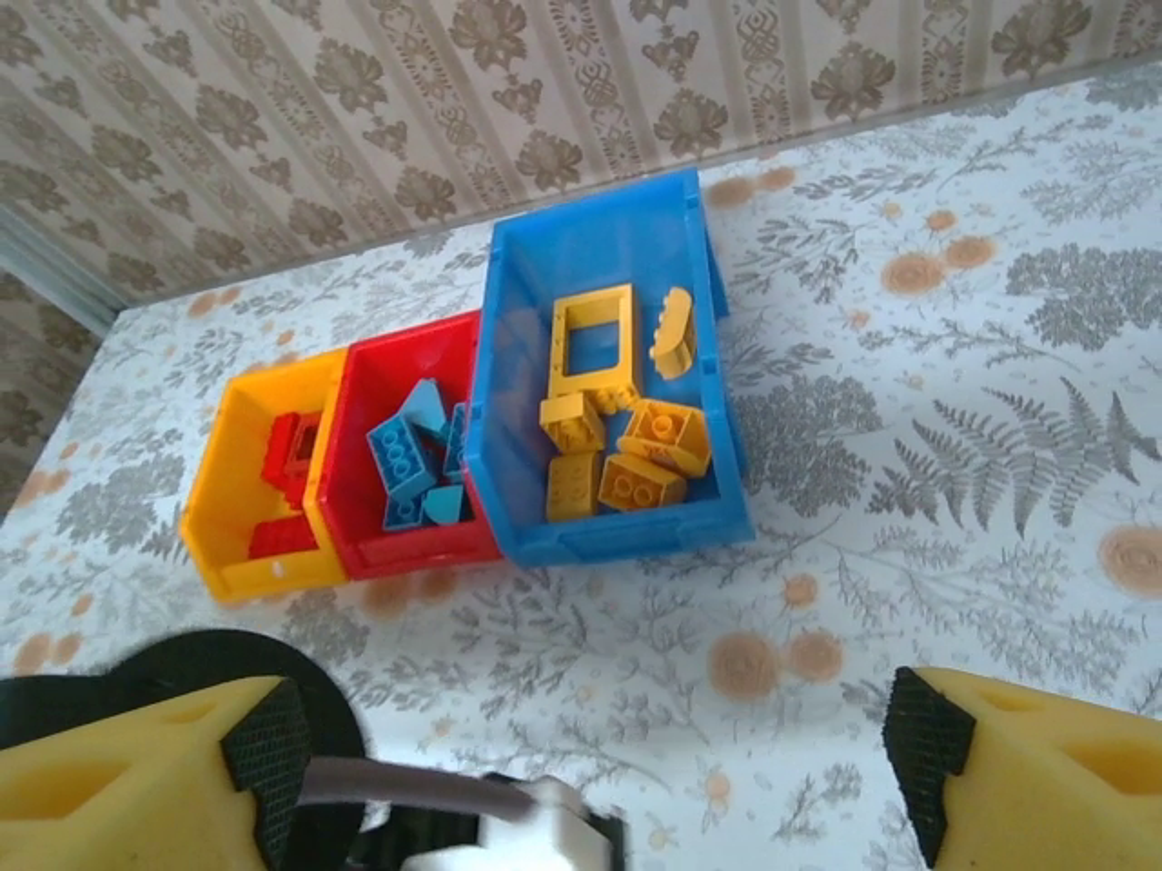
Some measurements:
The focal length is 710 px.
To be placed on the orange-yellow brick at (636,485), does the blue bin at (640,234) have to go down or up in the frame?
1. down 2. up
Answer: 1
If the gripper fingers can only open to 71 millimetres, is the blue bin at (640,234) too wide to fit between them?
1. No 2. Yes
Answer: 2
